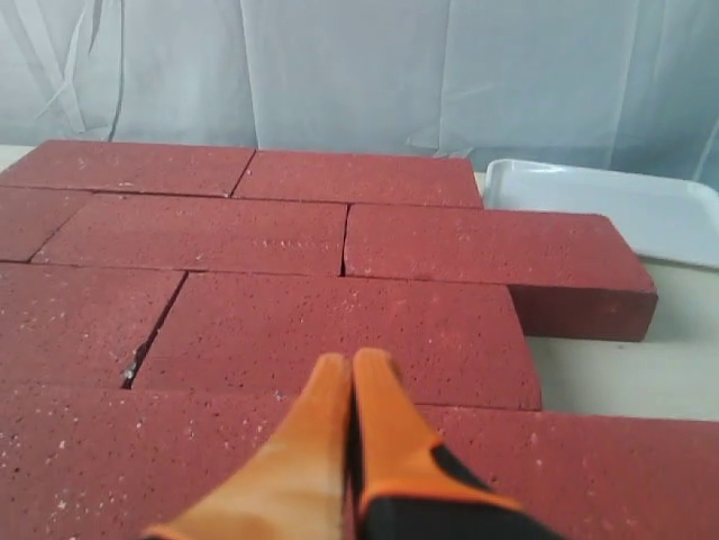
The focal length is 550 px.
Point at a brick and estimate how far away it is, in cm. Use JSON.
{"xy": [575, 278], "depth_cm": 42.2}
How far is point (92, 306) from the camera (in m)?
0.385
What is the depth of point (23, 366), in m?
0.336
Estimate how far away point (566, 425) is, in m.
0.304
